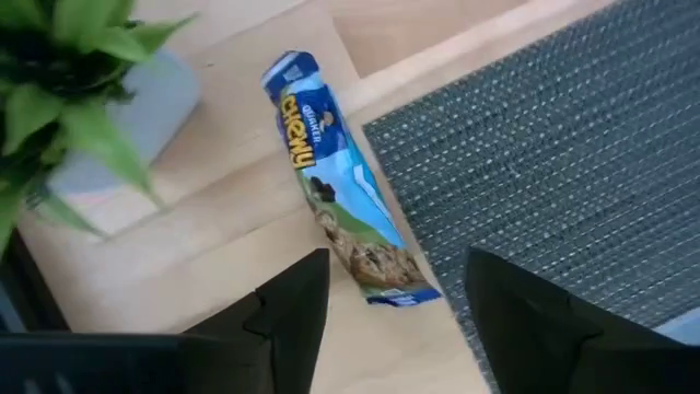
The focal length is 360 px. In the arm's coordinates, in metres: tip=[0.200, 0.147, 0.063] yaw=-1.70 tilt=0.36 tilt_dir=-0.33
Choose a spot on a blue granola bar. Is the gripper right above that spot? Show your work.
Blue granola bar: pixel (345, 223)
Going straight down, the gripper lands at: (368, 244)
Error right in the picture ≈ -0.010 m
Error up in the picture ≈ 0.009 m
Picture right, in the arm's axes = (cos(yaw), sin(yaw)) = (cos(-1.70), sin(-1.70)) = (-0.129, -0.992)
Picture up, in the arm's axes = (-sin(yaw), cos(yaw)) = (0.992, -0.129)
Move = error right × picture right + error up × picture up = -0.010 × (-0.129, -0.992) + 0.009 × (0.992, -0.129) = (0.010, 0.009) m
Goal = tip + move = (0.200, 0.147) + (0.010, 0.009) = (0.210, 0.156) m
Length of the move = √(0.010² + 0.009²) = 0.013 m
Lined up (within 0.02 m)? 0.013 < 0.02, so yes
